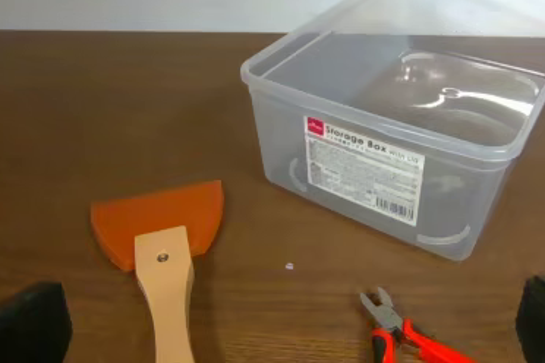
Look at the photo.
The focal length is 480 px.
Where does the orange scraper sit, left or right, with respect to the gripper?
Left.
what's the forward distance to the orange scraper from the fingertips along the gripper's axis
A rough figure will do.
Around 8 in.
